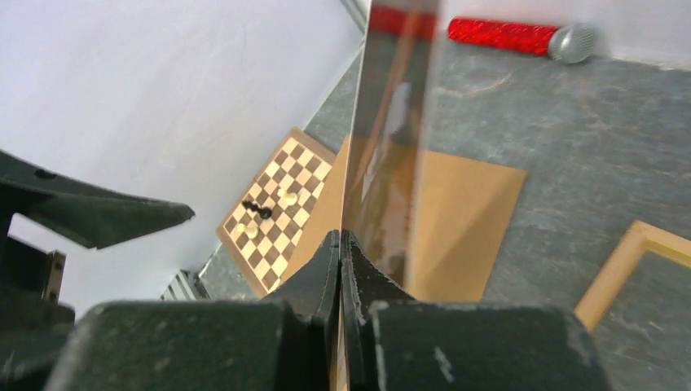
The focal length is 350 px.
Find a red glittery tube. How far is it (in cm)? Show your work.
Position in the image: (519, 37)
Edges: (501, 48), (503, 22)
Size in pixels = √((503 − 501)² + (48 − 22)²) = 26 px
True size ≈ 3.9 cm
Distance = focal length × true size ÷ size in pixels = 350 × 3.9 ÷ 26 = 52.5 cm
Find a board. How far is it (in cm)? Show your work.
Position in the image: (296, 169)
Edges: (239, 268), (324, 147)
Size in pixels = √((324 − 239)² + (268 − 147)²) = 148 px
True size ≈ 28.4 cm
Distance = focal length × true size ÷ size in pixels = 350 × 28.4 ÷ 148 = 67.2 cm
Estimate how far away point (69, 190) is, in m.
0.196
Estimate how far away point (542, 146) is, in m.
0.478
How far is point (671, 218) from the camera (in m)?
0.374
